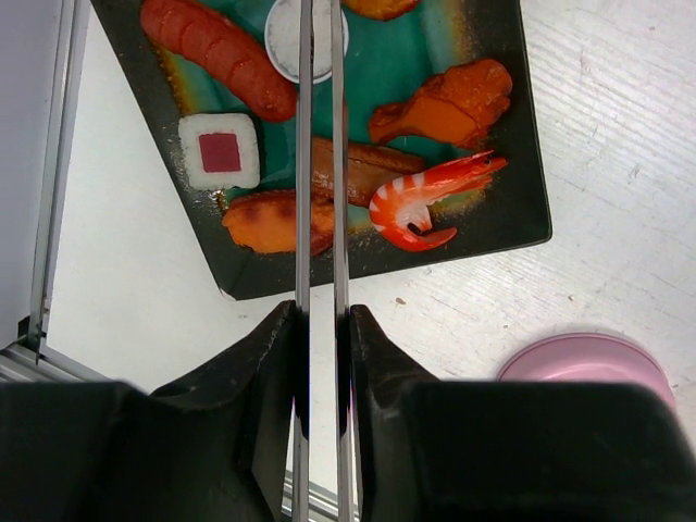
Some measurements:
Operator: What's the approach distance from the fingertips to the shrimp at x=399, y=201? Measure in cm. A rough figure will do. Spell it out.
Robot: nine centimetres
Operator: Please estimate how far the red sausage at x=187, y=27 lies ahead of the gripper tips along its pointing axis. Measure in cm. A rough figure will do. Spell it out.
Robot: fourteen centimetres
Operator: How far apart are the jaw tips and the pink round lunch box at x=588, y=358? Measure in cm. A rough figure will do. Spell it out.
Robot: twenty centimetres
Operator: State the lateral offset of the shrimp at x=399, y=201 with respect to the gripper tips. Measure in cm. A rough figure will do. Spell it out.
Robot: right four centimetres
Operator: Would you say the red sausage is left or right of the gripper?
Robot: left
